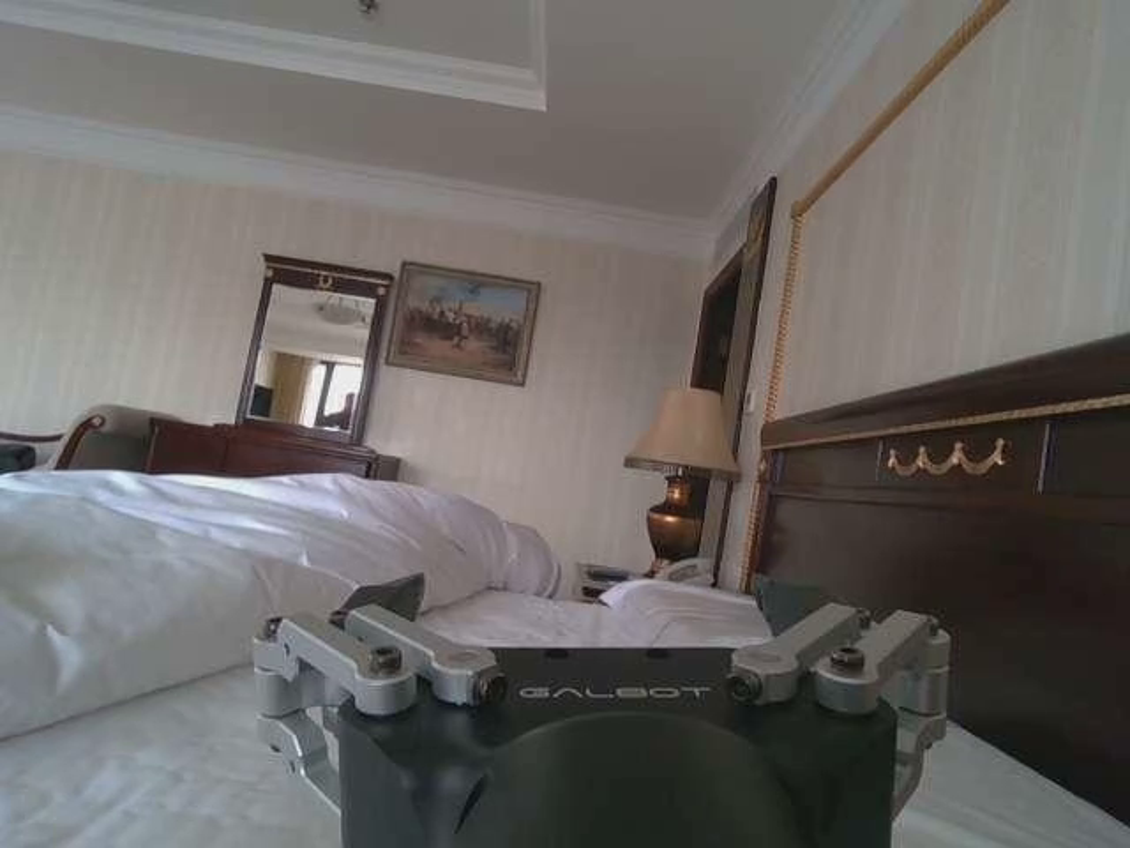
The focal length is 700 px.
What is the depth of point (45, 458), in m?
3.496
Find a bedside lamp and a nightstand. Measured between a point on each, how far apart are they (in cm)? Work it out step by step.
Bedside lamp: at (684, 446), depth: about 249.8 cm
Nightstand: at (594, 578), depth: about 238.3 cm
Difference across the image: about 56.0 cm
Depth difference = 249.8 - 238.3 = 11.5 cm
Straight-line distance = sqrt(difference across the image^2 + depth difference^2) = sqrt(56.0^2 + 11.5^2) = 57.2 cm
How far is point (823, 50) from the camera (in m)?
2.320
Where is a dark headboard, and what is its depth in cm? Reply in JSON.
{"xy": [1014, 548], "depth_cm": 98.3}
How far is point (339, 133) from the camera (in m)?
3.591
